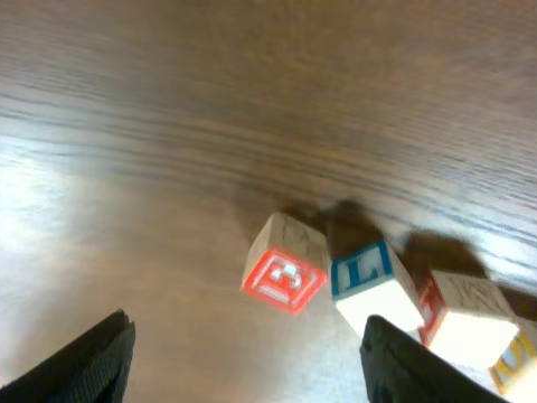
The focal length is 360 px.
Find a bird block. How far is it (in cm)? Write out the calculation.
Pixel: (289, 261)
Edges: (269, 303), (307, 226)
Apparent size = sqrt((307 - 269)^2 + (303 - 226)^2) = 86 px
Physical size ≈ 4.1 cm
Depth = focal length * physical size / apparent size = 360 * 4.1 / 86 = 17.2 cm
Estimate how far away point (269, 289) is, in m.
0.167
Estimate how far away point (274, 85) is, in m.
0.152
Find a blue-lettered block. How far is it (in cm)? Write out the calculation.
Pixel: (371, 281)
Edges: (339, 310), (410, 279)
Apparent size = sqrt((410 - 339)^2 + (310 - 279)^2) = 77 px
Physical size ≈ 3.7 cm
Depth = focal length * physical size / apparent size = 360 * 3.7 / 77 = 17.3 cm
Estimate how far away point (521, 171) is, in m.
0.153
